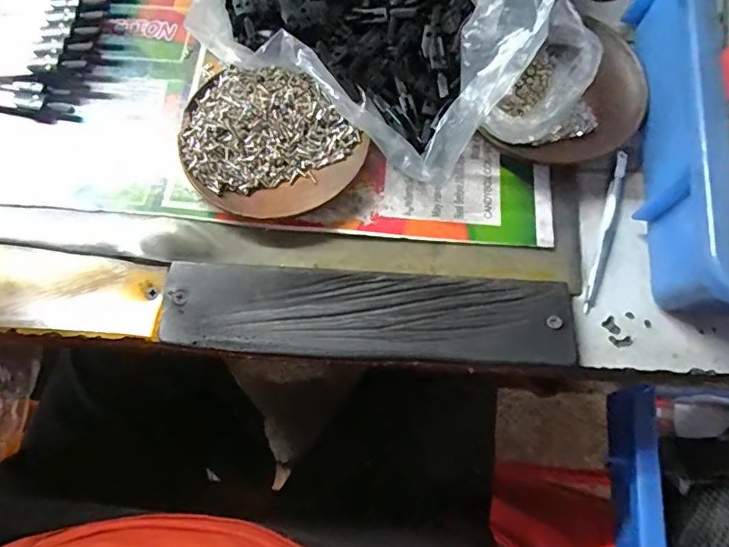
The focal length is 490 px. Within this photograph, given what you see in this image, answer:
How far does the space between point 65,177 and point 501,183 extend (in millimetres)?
273

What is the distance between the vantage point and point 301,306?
0.28 metres

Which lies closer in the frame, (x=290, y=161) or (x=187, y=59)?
(x=290, y=161)

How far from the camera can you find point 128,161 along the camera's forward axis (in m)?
0.31

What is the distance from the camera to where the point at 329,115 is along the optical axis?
0.30m

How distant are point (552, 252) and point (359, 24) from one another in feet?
0.61

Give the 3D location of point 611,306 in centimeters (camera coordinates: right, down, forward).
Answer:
(14.1, 1.9, 29.4)

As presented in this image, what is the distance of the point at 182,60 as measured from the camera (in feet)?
1.12

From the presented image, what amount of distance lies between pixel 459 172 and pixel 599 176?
0.09 meters

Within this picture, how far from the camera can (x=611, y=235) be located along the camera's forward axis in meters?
0.31

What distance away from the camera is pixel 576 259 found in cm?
30.2

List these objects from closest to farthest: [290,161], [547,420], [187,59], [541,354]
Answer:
[541,354] → [290,161] → [187,59] → [547,420]

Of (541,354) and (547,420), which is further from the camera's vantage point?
(547,420)

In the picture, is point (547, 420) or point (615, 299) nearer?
point (615, 299)

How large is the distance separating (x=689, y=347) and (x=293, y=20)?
0.979ft

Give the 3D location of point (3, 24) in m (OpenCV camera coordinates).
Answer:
(-0.245, -0.169, 0.323)

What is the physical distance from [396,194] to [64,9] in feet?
0.86

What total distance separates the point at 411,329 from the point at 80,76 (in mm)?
276

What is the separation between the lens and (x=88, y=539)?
32.3 centimetres

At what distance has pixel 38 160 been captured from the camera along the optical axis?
1.004ft

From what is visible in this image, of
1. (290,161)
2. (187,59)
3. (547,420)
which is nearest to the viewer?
(290,161)

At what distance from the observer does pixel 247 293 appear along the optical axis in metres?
0.28

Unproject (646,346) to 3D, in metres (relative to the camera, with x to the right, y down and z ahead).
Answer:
(0.157, 0.041, 0.287)
